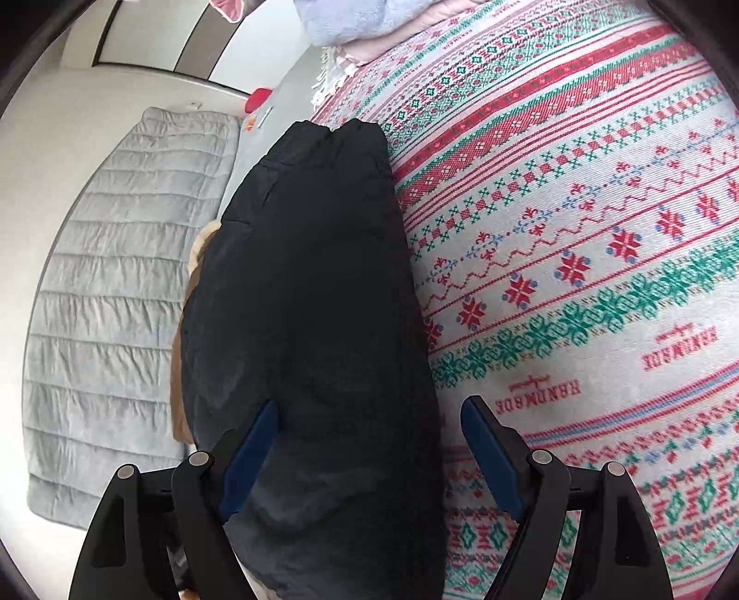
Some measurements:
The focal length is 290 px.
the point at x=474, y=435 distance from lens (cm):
9
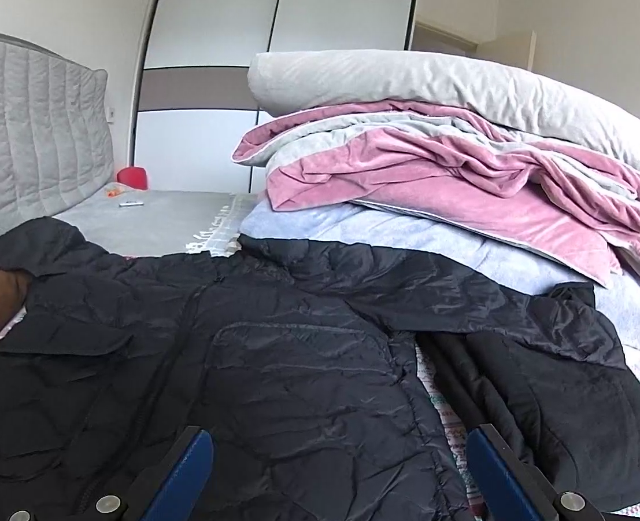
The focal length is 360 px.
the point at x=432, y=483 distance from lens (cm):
23
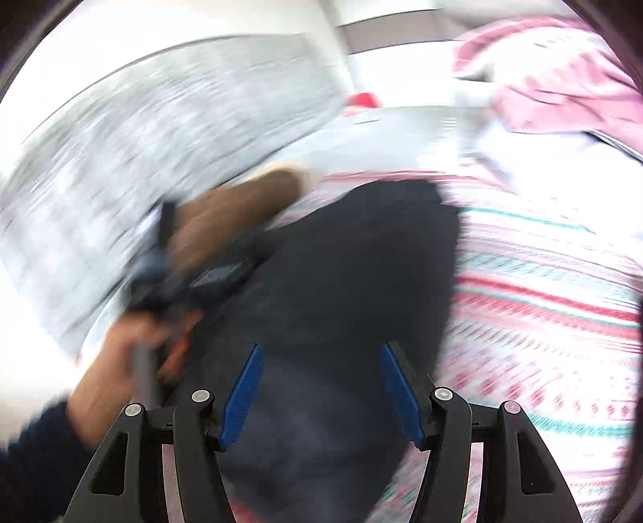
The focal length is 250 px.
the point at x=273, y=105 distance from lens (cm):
92
